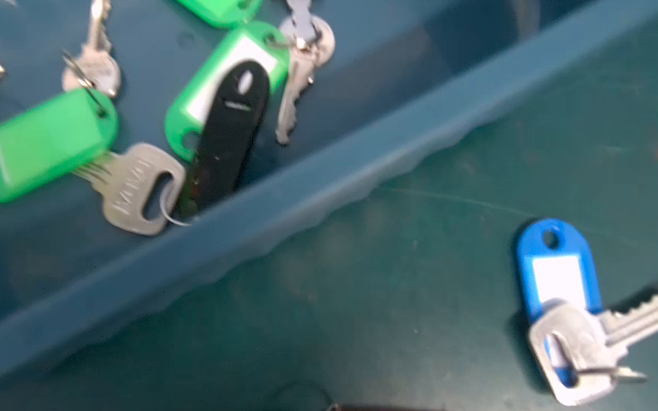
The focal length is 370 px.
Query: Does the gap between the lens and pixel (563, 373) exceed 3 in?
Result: Yep
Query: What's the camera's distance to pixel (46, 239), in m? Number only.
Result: 0.114
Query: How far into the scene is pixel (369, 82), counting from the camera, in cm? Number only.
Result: 13.0
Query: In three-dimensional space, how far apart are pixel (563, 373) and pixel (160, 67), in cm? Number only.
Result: 15.5
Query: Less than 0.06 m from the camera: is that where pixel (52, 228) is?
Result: Nope
